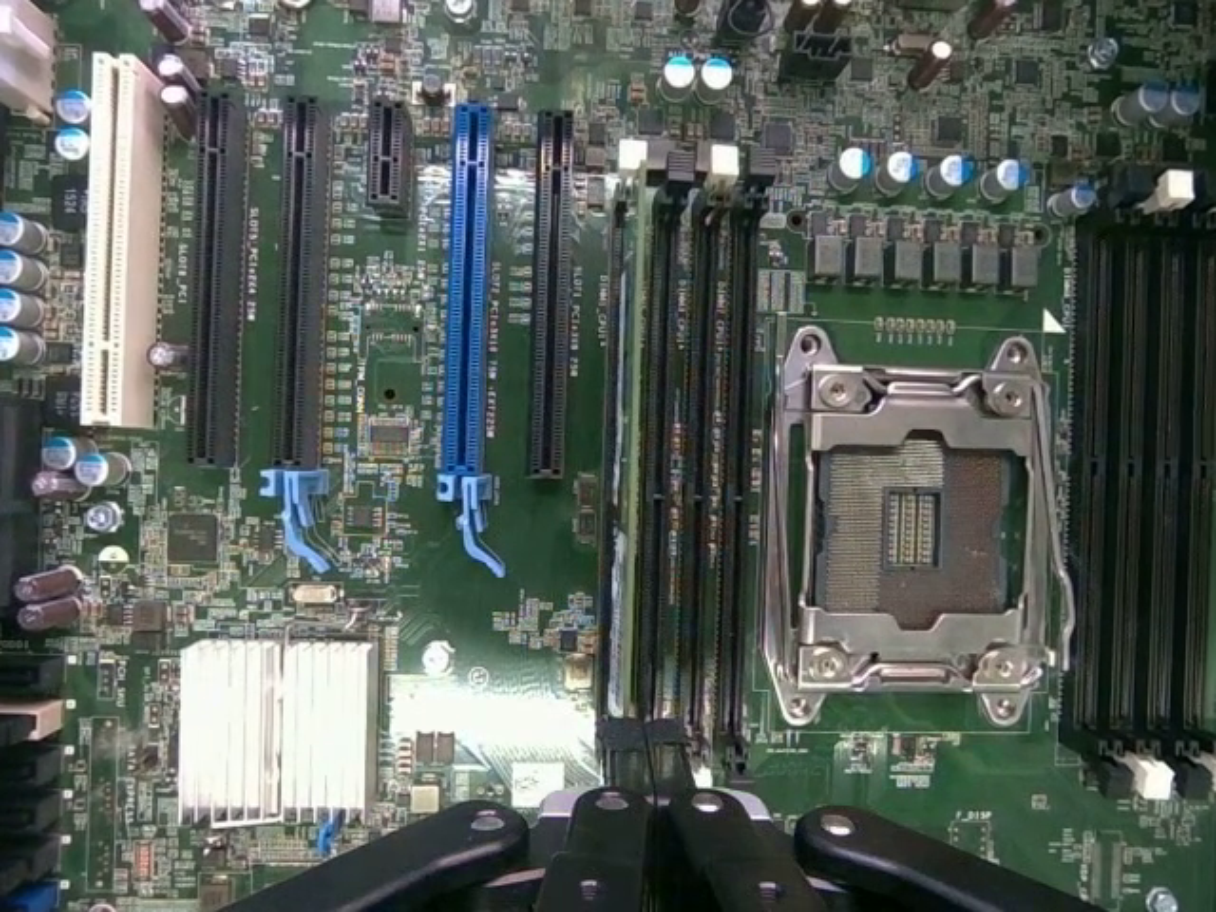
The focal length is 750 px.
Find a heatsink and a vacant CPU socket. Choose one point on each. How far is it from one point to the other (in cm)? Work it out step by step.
Heatsink: pixel (274, 726), depth ≈ 18.0 cm
Vacant CPU socket: pixel (914, 504), depth ≈ 19.6 cm
Gap in the image plane ≈ 17.0 cm
Depth gap = 19.6 - 18.0 = 1.6 cm
Total distance = sqrt(gap in the image plane^2 + depth gap^2) = sqrt(17.0^2 + 1.6^2) = 17.1 cm
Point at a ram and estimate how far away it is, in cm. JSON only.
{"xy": [639, 477], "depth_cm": 19.3}
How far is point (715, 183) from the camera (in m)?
0.178
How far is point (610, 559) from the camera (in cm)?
19.3
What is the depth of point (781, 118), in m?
0.196
